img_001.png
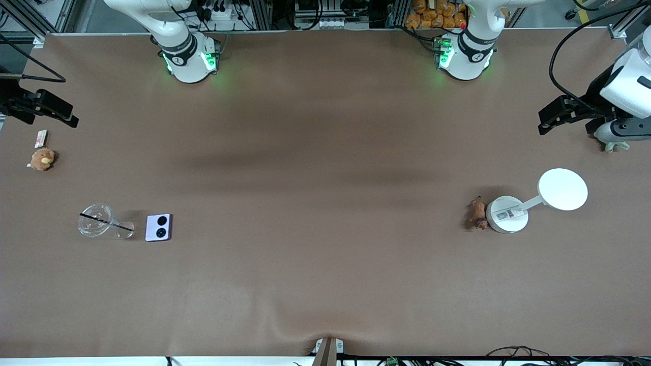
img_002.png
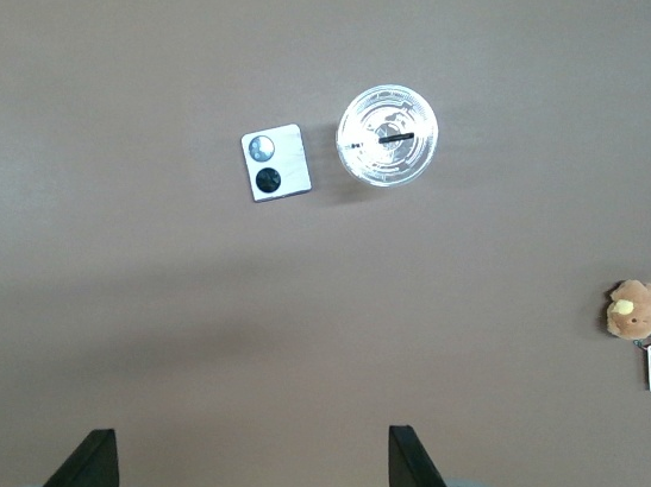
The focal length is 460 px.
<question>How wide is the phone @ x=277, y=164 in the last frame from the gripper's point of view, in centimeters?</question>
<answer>7.4</answer>
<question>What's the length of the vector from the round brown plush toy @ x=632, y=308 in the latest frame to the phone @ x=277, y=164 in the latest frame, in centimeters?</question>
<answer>49.4</answer>
